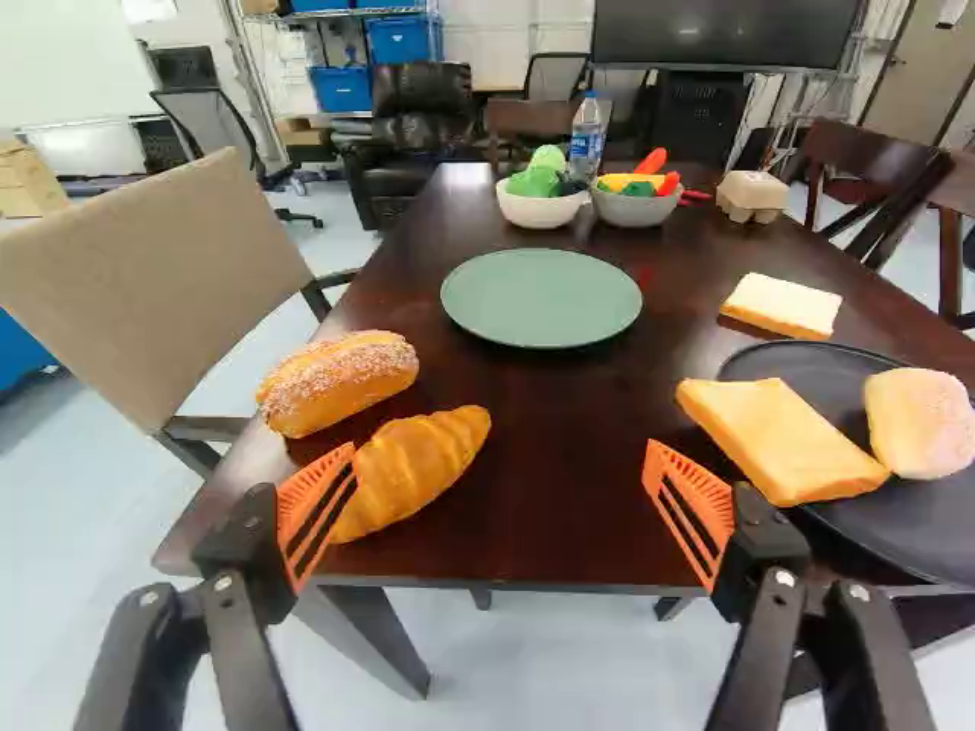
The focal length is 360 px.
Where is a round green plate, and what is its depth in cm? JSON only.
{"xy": [544, 297], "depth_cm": 46.9}
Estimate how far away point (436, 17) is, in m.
2.731
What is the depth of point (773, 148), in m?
3.278
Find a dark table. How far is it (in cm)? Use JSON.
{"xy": [533, 443], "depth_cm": 30.3}
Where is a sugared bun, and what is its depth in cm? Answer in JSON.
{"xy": [338, 381], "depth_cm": 29.5}
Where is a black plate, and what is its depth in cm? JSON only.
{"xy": [853, 524], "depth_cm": 23.9}
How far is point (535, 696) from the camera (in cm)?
72.4
